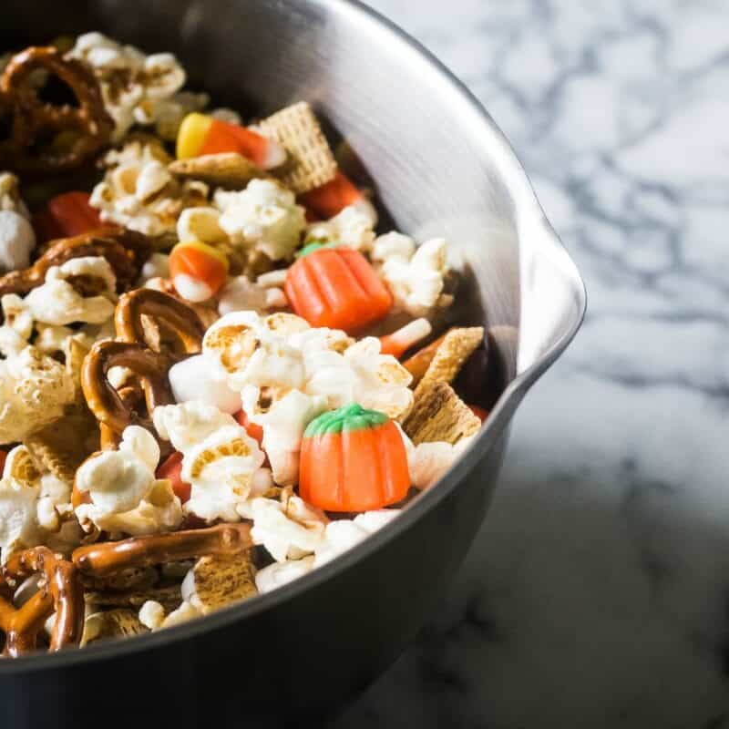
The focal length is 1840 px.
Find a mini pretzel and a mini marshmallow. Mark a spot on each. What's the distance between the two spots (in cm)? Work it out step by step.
Mini pretzel: pixel (161, 549), depth: about 33.1 cm
Mini marshmallow: pixel (203, 384), depth: about 35.9 cm
Offset in the image plane: about 3.0 cm
Depth offset = 35.9 - 33.1 = 2.8 cm
Total distance = sqrt(offset in the image plane^2 + depth offset^2) = sqrt(3.0^2 + 2.8^2) = 4.1 cm
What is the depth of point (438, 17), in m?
0.513
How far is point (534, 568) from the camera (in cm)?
38.6
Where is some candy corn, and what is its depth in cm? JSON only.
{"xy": [226, 141], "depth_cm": 41.4}
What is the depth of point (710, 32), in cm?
49.8
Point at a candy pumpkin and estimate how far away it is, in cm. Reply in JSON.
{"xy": [353, 461], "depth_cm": 33.9}
